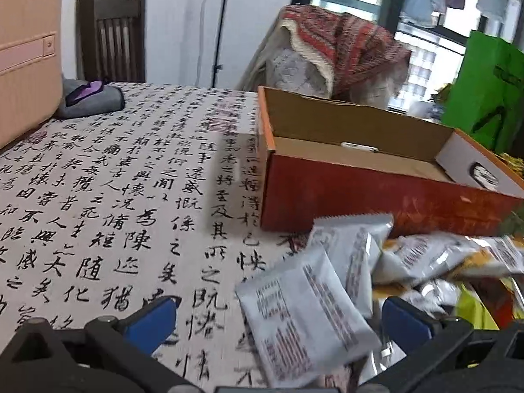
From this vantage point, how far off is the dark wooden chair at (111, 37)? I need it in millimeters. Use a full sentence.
In this image, the depth of the dark wooden chair at (111, 37) is roughly 750 millimeters.
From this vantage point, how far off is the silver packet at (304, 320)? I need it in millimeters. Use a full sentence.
In this image, the depth of the silver packet at (304, 320) is roughly 171 millimeters.
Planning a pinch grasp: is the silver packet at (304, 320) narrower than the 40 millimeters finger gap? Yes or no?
No
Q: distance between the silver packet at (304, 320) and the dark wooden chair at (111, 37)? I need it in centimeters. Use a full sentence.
A string stretched from the silver packet at (304, 320) to the dark wooden chair at (111, 37) would measure 97.2 centimeters.
